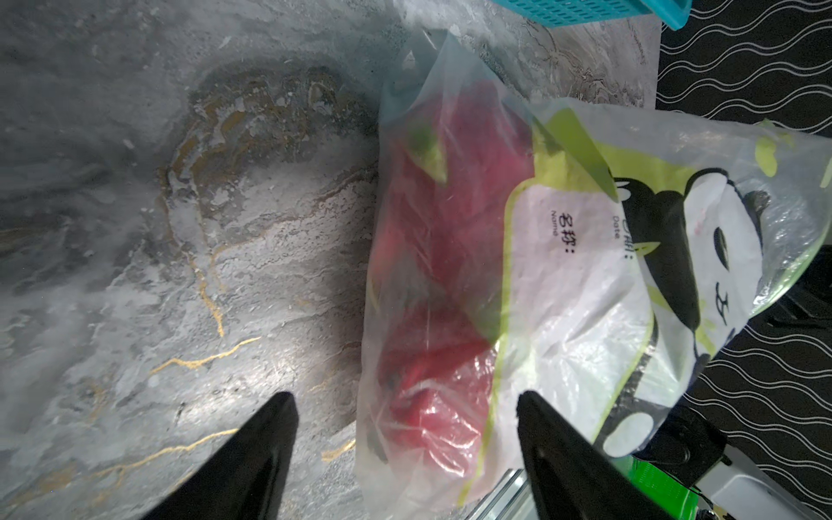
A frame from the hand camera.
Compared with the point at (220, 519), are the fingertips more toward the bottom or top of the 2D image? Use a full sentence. The fingertips are nearer the top of the 2D image than the point at (220, 519).
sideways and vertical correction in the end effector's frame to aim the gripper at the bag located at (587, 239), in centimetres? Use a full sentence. The in-plane displacement from the gripper axis to the bag located at (587, 239) amounts to 7.3 cm to the right and 3.6 cm up.
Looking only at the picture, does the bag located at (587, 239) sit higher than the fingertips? Yes.
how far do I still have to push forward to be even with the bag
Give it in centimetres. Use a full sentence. In the gripper's forward direction, the gap from the tips to the bag measures 4.6 cm.
